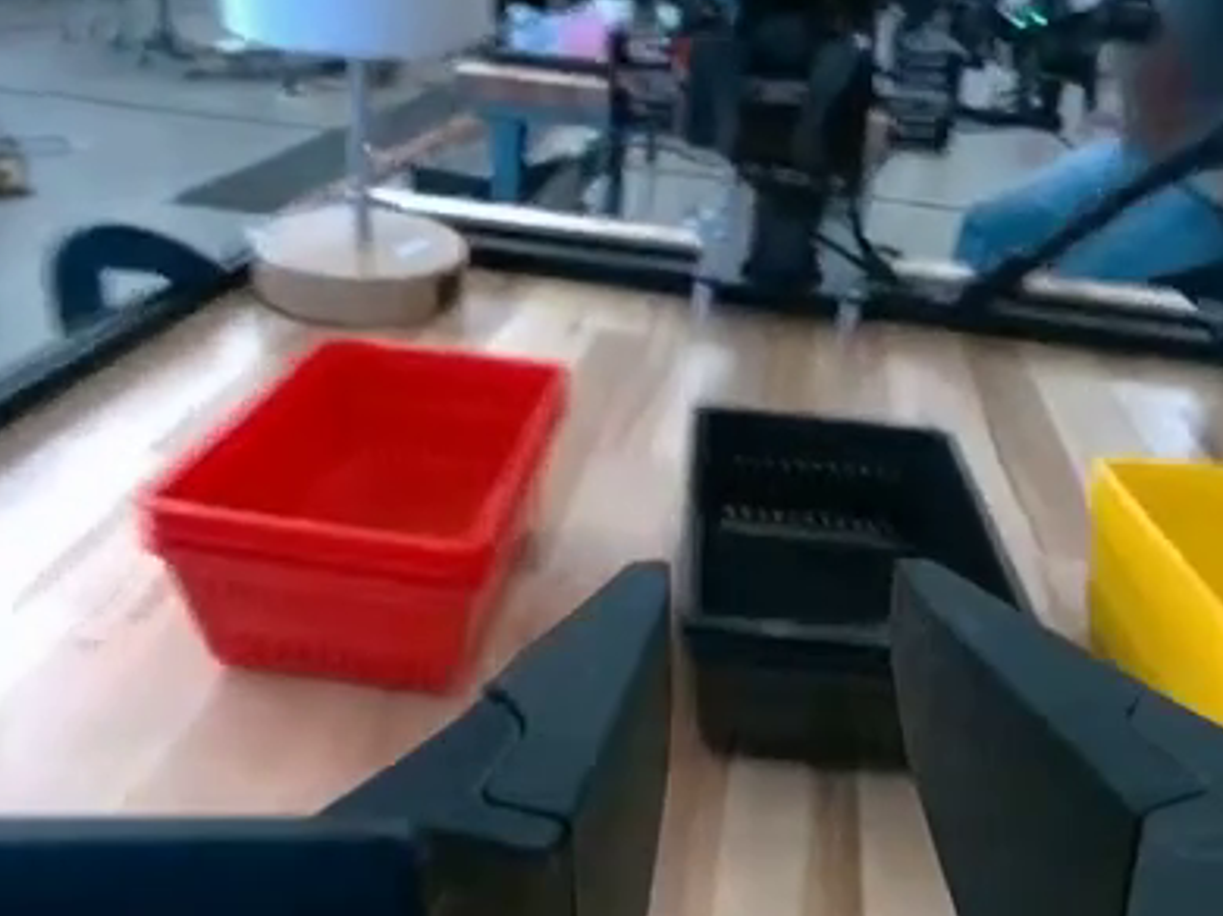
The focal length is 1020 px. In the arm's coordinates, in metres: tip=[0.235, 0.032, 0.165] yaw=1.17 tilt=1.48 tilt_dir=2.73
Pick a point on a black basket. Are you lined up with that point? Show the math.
Black basket: pixel (826, 494)
Where the gripper would land if it went straight down: below the image
Error right in the image: about 0.064 m
Error up in the image: about 0.329 m
Image right, in the arm's axes = (cos(yaw), sin(yaw)) = (cos(1.17), sin(1.17)) = (0.390, 0.921)
Image up, in the arm's axes = (-sin(yaw), cos(yaw)) = (-0.921, 0.390)
Move = error right * image right + error up * image up = 0.064 * (0.390, 0.921) + 0.329 * (-0.921, 0.390) = (-0.278, 0.187) m
New position = tip + move = (0.235, 0.032) + (-0.278, 0.187) = (-0.043, 0.219) m
Length of the move = sqrt((-0.278)^2 + 0.187^2) = 0.335 m
Lined up (within 0.02 m)? 0.335 >= 0.02, so no
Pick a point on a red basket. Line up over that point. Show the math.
Red basket: pixel (377, 547)
Where the gripper would land if it went straight down: below the image
Error right in the image: about -0.103 m
Error up in the image: about 0.189 m
Image right, in the arm's axes = (cos(yaw), sin(yaw)) = (cos(1.17), sin(1.17)) = (0.390, 0.921)
Image up, in the arm's axes = (-sin(yaw), cos(yaw)) = (-0.921, 0.390)
Move = error right * image right + error up * image up = -0.103 * (0.390, 0.921) + 0.189 * (-0.921, 0.390) = (-0.214, -0.021) m
New position = tip + move = (0.235, 0.032) + (-0.214, -0.021) = (0.021, 0.011) m
Length of the move = sqrt((-0.214)^2 + (-0.021)^2) = 0.215 m
Lined up already (within 0.02 m)? 0.215 >= 0.02, so no
